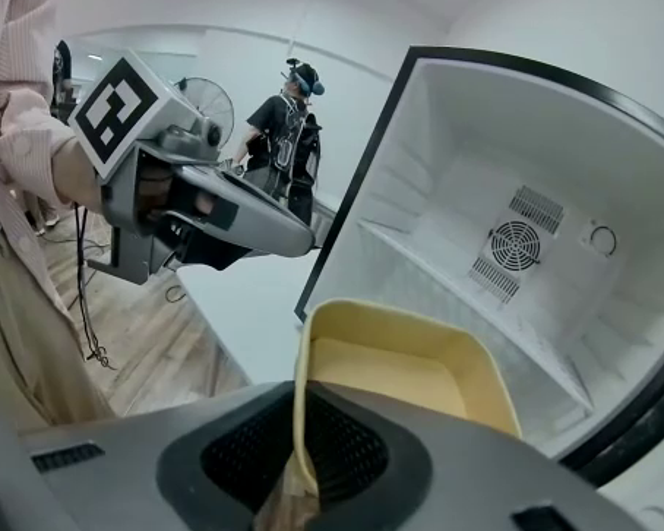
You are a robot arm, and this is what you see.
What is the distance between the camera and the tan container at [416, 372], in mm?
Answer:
Approximately 161 mm.
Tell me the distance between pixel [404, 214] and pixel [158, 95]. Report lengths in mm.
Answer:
I'd say 373 mm.
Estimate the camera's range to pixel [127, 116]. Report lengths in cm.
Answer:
7.9 cm from the camera.
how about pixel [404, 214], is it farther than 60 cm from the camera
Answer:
nope
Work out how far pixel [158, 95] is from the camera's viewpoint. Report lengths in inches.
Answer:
3.2 in or so.
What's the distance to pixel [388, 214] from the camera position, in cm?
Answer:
Its depth is about 35.0 cm.
